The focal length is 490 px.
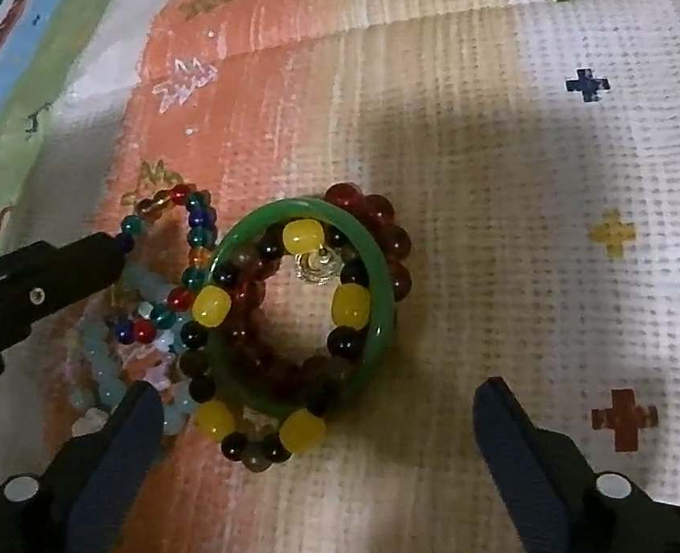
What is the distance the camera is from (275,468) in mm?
150

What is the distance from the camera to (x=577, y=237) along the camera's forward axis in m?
0.141

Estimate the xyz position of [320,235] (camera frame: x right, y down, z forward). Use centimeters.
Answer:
(-0.6, -1.4, 16.4)

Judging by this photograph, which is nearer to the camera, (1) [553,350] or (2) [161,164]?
(1) [553,350]

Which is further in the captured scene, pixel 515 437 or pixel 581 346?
pixel 581 346

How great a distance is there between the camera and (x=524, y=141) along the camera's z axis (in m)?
0.157

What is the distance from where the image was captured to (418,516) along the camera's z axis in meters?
0.129

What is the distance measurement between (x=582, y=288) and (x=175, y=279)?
0.151 metres

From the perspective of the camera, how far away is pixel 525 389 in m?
0.132

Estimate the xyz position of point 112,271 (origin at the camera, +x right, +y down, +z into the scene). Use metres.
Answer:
(-0.078, -0.002, 0.156)

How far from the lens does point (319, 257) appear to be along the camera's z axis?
0.171 metres

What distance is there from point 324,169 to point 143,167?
0.327ft

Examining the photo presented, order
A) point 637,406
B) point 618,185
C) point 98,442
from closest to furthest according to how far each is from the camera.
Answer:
point 98,442
point 637,406
point 618,185

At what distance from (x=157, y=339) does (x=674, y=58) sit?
229 mm

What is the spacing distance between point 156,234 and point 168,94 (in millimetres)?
86

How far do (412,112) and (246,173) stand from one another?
0.072 metres

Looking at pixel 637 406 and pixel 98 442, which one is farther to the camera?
pixel 637 406

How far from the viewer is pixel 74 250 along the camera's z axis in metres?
0.145

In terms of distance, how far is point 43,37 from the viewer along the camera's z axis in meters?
0.356

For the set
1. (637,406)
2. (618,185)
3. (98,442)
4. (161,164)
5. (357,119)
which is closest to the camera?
(98,442)

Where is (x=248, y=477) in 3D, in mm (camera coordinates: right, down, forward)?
(-30, 67, 153)

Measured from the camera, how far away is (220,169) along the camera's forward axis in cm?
20.4

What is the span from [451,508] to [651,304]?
8.3cm
